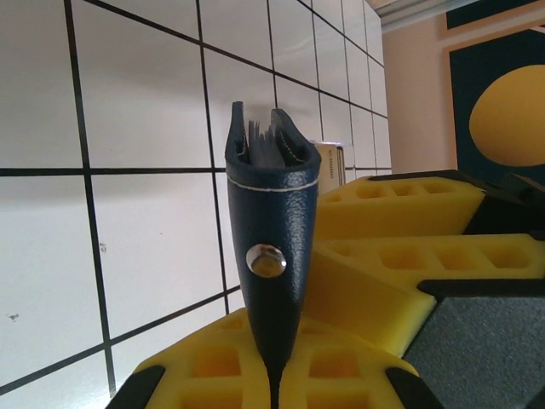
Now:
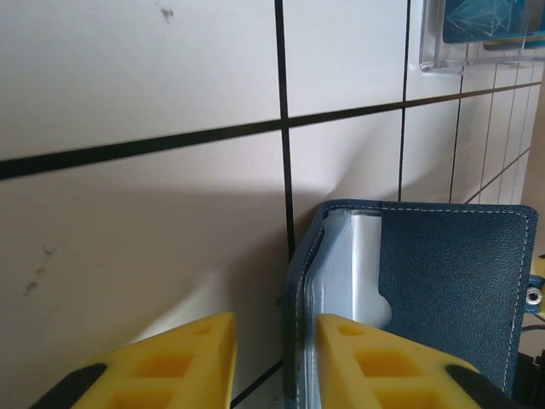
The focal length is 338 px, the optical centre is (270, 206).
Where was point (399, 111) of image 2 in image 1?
[221, 298]
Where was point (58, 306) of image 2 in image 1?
out of view
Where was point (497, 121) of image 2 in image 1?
hidden
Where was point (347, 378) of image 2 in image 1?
on the gripper
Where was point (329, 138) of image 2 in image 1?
[150, 340]
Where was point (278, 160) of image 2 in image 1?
[101, 369]
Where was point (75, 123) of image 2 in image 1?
out of view
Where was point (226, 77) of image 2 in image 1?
[57, 334]
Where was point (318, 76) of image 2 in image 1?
[135, 306]
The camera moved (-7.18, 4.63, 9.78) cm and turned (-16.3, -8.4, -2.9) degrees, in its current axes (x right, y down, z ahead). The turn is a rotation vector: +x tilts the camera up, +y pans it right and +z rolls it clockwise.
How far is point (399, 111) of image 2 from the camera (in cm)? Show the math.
In image 1: (221, 298)
Lens distortion: small
Without the rotation = (221, 298) rotated by (16.3, 8.4, 2.9) degrees = (270, 198)
Disparity in x = 270 - 399 = -129 px
Pixels from centre = 270 - 270 = 0 px
Depth = (focal length * move right - pixels from centre * move ahead) / disparity = (338 * (-7.18) - 0 * 9.78) / (-129) = (-2426.84 - 0) / (-129) = -2426.84 / (-129) = 18.8 cm
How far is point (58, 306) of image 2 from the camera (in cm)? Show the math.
In image 1: out of view, so can't triangulate
Estimated depth ≈ 7.7 cm
